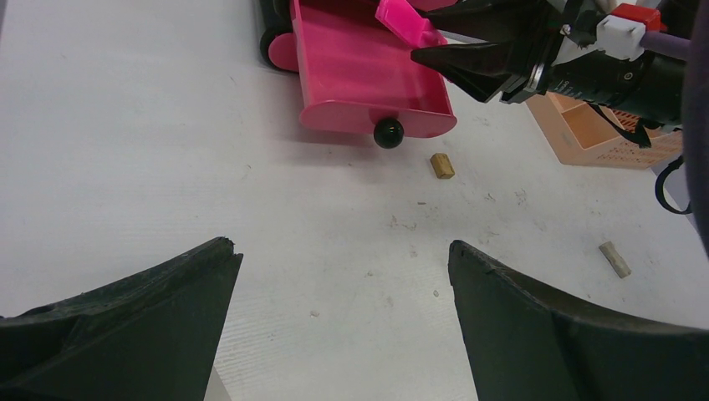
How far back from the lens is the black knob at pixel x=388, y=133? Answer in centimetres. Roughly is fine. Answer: 35 cm
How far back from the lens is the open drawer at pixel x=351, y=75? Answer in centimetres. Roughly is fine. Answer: 39 cm
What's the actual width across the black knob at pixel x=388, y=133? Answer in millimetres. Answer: 30 mm
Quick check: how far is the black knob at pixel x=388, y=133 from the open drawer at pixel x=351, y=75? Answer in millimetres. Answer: 88 mm
